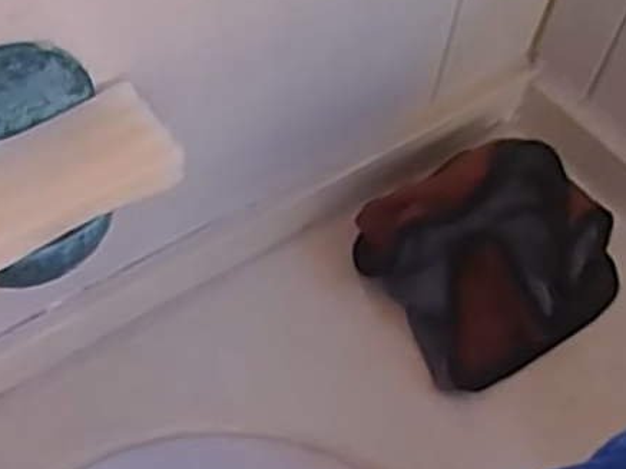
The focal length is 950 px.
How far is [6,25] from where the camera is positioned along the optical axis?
363 mm

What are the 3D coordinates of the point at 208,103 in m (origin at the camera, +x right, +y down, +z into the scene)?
(-0.058, -0.072, 0.514)

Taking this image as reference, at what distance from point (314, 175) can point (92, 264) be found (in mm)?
153

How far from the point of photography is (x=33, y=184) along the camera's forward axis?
385 mm

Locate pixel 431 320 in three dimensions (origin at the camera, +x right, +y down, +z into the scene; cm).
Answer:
(7.1, 5.1, 59.3)

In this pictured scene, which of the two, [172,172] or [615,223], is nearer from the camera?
[172,172]

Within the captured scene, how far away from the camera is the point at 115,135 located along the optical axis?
0.408m

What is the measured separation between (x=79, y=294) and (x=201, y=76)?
157 mm

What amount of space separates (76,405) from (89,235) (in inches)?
6.93

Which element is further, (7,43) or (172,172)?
(172,172)

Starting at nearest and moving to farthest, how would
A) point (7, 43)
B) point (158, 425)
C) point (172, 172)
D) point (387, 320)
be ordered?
point (7, 43)
point (172, 172)
point (158, 425)
point (387, 320)

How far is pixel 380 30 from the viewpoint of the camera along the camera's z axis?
54.3 centimetres

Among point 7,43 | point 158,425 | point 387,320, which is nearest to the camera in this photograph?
point 7,43

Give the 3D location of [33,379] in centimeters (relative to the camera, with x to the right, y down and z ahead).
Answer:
(-16.5, 8.6, 55.4)

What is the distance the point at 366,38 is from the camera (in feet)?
1.776

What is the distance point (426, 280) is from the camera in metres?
0.593

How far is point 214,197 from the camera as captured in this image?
0.572 m

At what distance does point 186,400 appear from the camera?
56.2 cm

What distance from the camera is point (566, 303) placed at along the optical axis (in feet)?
2.009

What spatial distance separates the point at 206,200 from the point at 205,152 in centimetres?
3.6

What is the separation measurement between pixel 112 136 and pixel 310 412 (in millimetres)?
234

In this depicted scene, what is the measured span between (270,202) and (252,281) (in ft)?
0.169
